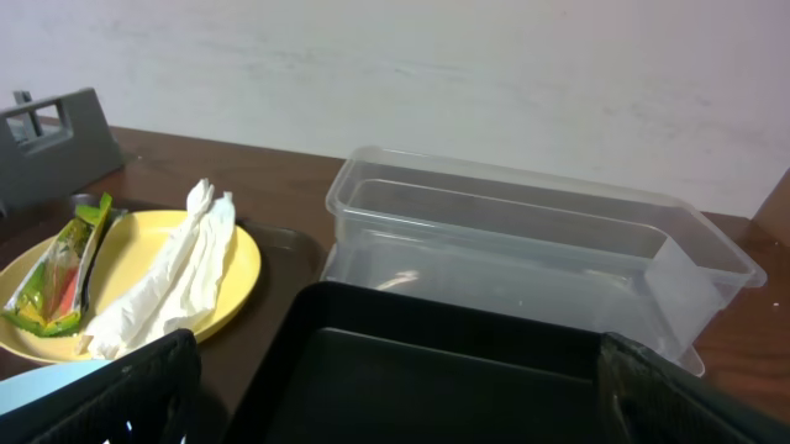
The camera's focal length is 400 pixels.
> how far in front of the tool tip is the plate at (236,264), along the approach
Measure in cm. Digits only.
23.1
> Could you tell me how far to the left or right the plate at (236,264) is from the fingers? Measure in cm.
left 13.8
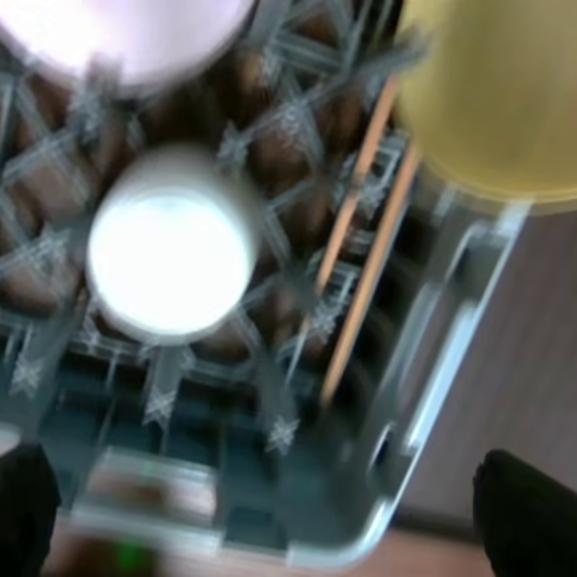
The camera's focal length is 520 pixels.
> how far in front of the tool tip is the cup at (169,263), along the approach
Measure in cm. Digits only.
9.3
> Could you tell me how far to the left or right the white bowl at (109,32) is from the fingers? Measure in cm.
left 5.5
